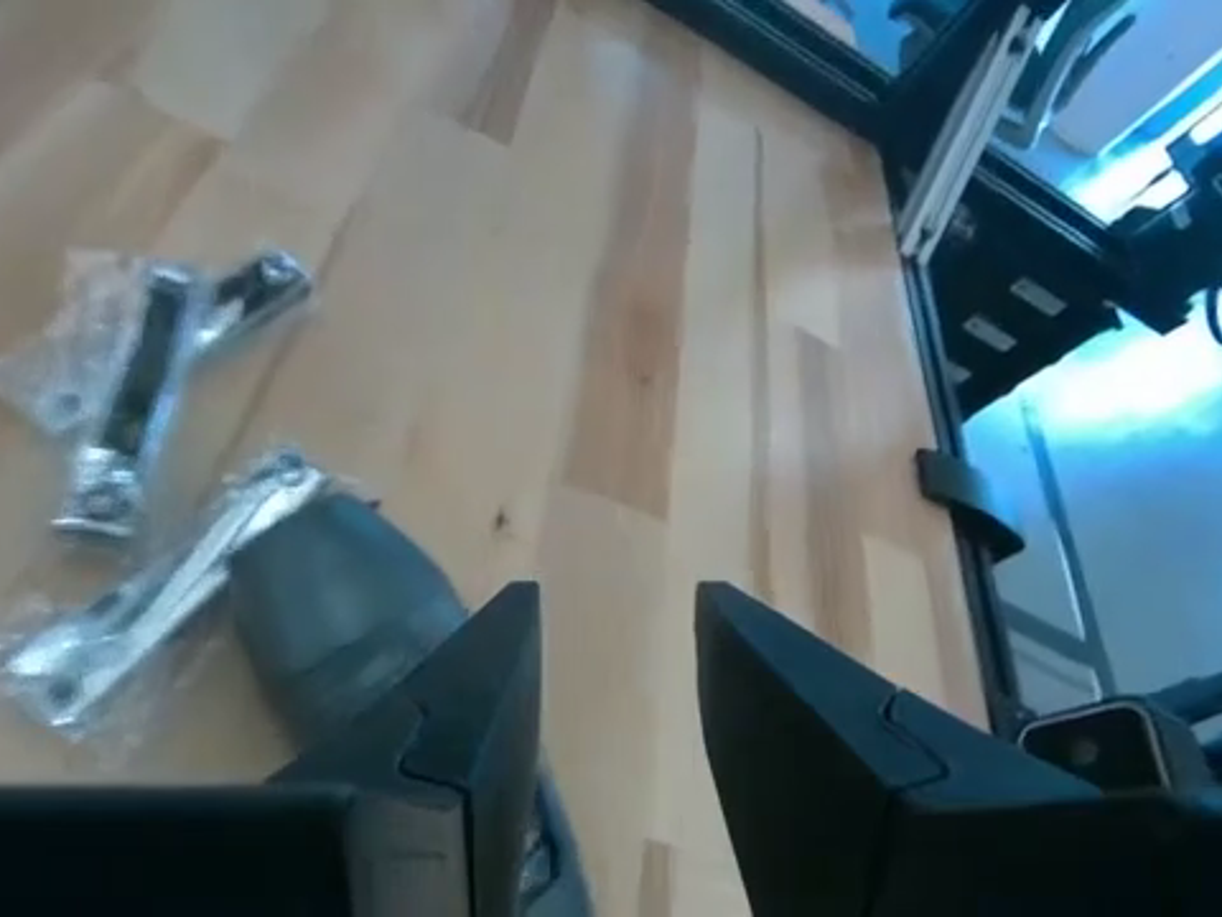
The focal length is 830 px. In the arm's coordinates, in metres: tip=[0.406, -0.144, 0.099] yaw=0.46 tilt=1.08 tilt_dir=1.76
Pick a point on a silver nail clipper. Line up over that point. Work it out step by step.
Silver nail clipper: pixel (72, 663)
Spot straight below the gripper: (383, 815)
Offset right in the image ≈ -0.072 m
Offset up in the image ≈ 0.020 m
Image right, in the arm's axes = (cos(yaw), sin(yaw)) = (cos(0.46), sin(0.46)) = (0.896, 0.444)
Image up, in the arm's axes = (-sin(yaw), cos(yaw)) = (-0.444, 0.896)
Move = offset right × image right + offset up × image up = -0.072 × (0.896, 0.444) + 0.020 × (-0.444, 0.896) = (-0.073, -0.014) m
Goal = tip + move = (0.406, -0.144) + (-0.073, -0.014) = (0.333, -0.158) m
Distance to move = √((-0.073)² + (-0.014)²) = 0.074 m
Lined up before moving (within 0.02 m)? 0.074 ≥ 0.02, so no
